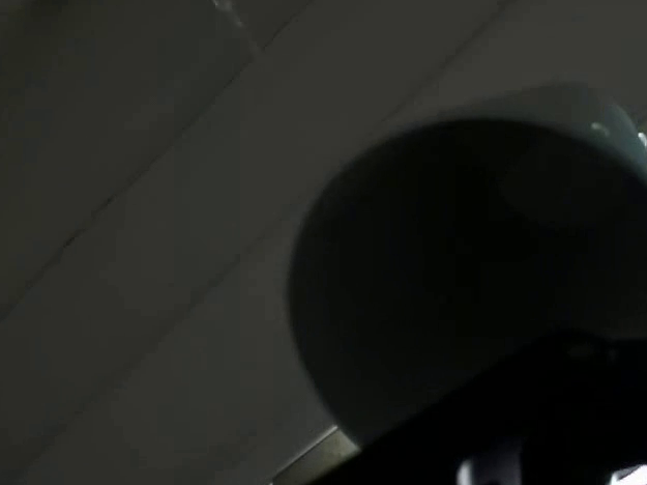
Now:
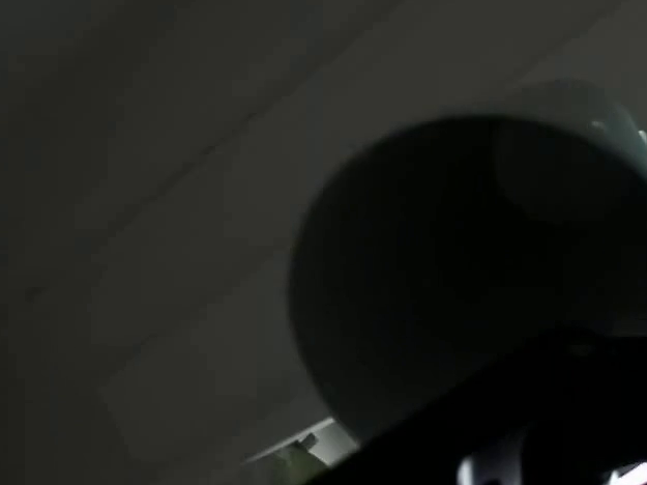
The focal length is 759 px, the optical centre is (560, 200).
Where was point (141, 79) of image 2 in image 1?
out of view
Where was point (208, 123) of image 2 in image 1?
[60, 217]
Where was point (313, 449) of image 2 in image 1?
out of view
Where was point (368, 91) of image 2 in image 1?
[231, 160]
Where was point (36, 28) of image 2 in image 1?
out of view
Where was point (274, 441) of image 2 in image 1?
out of view
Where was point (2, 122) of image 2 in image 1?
out of view
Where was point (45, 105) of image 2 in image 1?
out of view
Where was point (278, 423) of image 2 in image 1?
out of view
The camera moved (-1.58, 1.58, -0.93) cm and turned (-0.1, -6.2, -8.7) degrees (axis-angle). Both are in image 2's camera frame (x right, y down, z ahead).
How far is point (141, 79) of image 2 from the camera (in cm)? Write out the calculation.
Match in image 1: out of view, so can't triangulate
Estimated depth ~ 44.1 cm
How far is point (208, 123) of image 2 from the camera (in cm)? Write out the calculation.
Match in image 1: (60, 217)
Lens distortion: small
With the camera's turn undone = (60, 217) rotated by (0.1, 6.2, 8.7) degrees = (173, 149)
Parallax in x = 173 - 208 = -35 px
Pixels from centre = 173 - 560 = -387 px
Depth = (focal length * move right - pixels from centre * move ahead) / parallax = (759 * (-1.58) - (-387) * (-0.93)) / (-35) = (-1199.22 - 359.91) / (-35) = -1559.13 / (-35) = 44.5 cm
